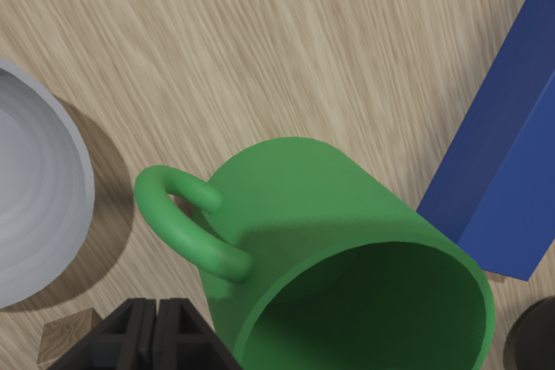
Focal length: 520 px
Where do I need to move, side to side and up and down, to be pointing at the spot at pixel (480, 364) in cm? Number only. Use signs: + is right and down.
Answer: 9.8, 4.6
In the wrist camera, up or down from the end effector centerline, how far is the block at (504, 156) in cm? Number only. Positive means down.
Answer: -0.2
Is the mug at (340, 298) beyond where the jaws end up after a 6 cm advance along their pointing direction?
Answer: Yes.
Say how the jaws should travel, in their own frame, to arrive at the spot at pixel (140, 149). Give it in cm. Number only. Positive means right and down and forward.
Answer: -1.7, -0.2, 10.5
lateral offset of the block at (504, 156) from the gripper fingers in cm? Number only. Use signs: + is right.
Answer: 12.5
